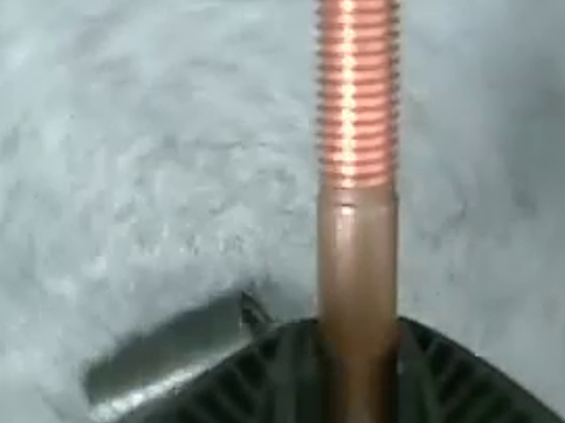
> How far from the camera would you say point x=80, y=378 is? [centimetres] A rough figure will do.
19 centimetres.
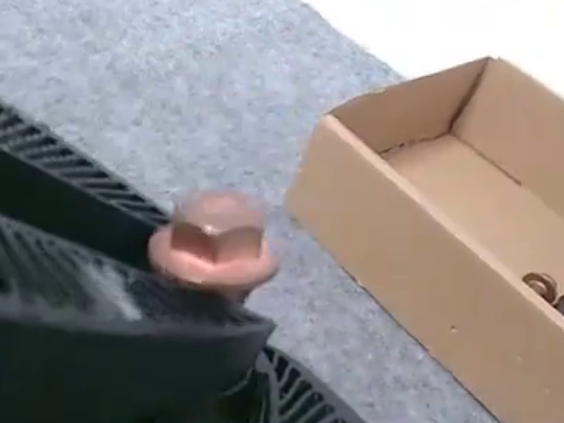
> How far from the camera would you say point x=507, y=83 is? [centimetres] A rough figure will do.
46 centimetres.
